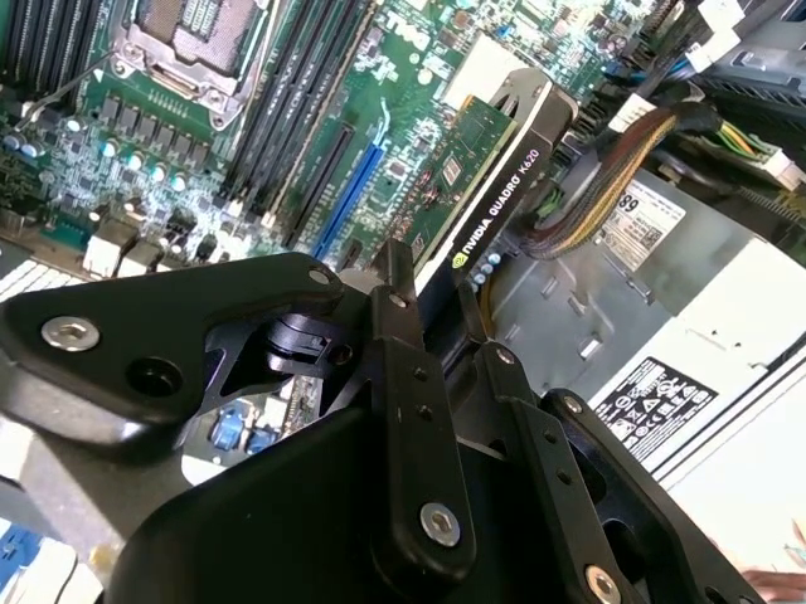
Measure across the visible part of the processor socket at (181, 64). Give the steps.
Physical size ≈ 8.1 cm
Edge pixels: (112, 64), (261, 64)
Size in the image = 261 - 112 = 149 px
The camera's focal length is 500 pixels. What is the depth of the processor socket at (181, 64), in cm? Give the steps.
Distance = focal length · physical size / size in the image = 500 · 8.1 / 149 = 27.2 cm
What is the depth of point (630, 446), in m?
0.254
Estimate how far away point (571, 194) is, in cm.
31.7
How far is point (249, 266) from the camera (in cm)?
9.8
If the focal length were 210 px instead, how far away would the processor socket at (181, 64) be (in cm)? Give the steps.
Distance = focal length · physical size / size in the image = 210 · 8.1 / 149 = 11.4 cm
